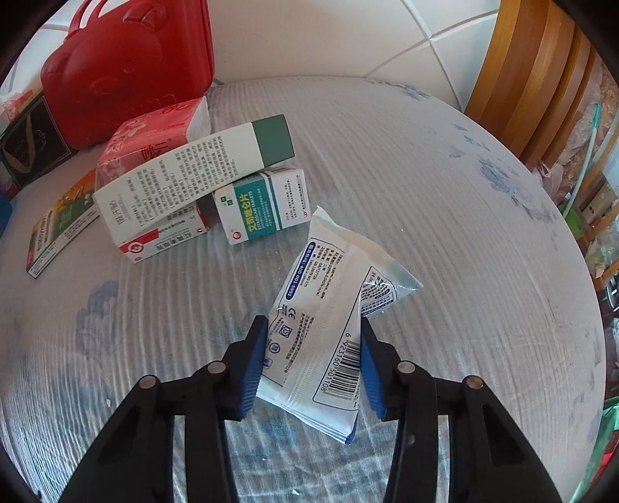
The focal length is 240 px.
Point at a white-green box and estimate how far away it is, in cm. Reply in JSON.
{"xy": [269, 201], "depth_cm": 14.3}
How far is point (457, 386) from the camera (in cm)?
6.7
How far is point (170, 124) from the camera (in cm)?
16.9
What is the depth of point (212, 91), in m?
0.326
